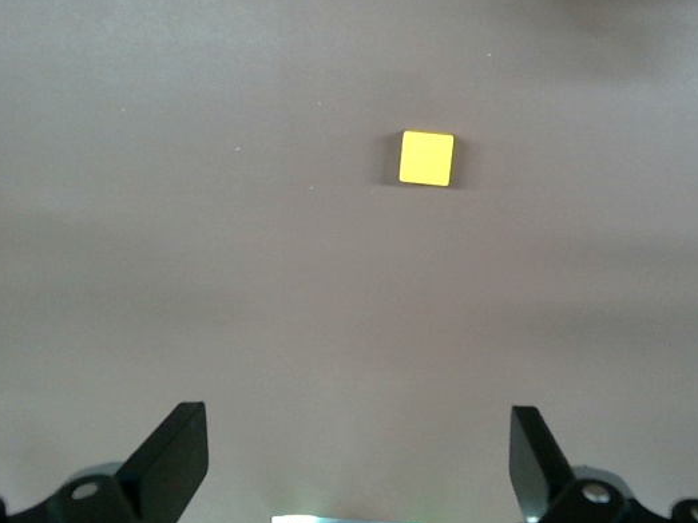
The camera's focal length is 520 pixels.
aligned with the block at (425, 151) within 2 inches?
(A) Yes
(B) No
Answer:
(B) No
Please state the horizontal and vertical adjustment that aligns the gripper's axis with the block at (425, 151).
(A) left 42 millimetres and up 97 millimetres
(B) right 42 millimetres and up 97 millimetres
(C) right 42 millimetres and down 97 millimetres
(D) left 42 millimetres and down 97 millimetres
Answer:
(B) right 42 millimetres and up 97 millimetres
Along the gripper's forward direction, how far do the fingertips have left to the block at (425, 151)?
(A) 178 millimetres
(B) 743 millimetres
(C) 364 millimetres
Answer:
(C) 364 millimetres
